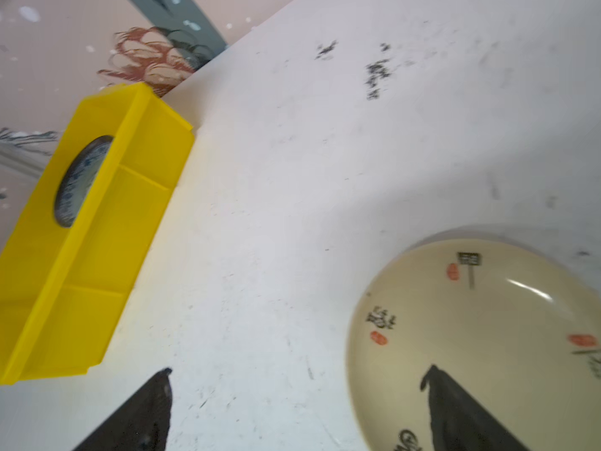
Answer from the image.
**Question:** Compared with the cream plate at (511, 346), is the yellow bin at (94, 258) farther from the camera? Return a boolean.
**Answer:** True

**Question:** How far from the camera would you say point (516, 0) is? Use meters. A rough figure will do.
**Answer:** Maybe 0.24 meters.

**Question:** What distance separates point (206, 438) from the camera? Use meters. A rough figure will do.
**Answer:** Depth: 0.26 meters.

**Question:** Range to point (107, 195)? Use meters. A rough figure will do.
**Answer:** Estimated at 0.35 meters.

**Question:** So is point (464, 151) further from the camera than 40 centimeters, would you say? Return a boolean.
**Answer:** False

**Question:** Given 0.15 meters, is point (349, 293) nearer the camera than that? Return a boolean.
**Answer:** False

